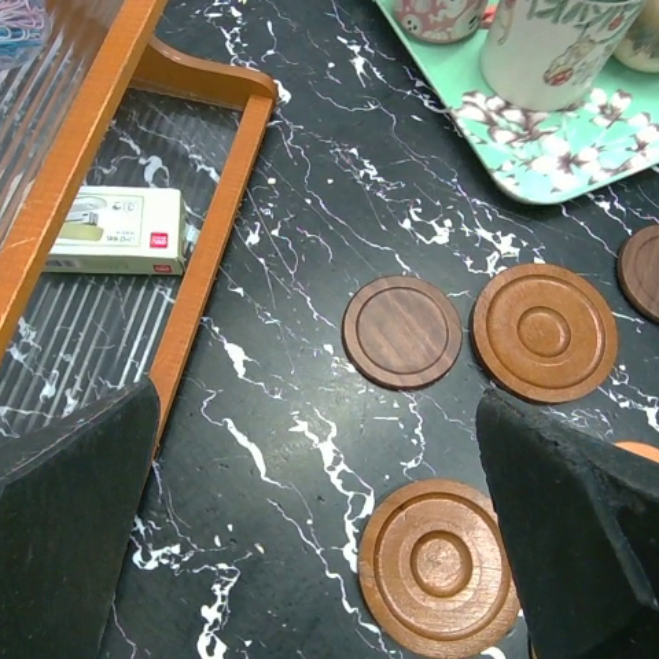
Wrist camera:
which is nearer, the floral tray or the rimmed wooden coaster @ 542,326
The rimmed wooden coaster

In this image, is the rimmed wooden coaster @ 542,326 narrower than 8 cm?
No

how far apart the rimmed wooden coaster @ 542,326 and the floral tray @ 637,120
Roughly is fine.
23 cm

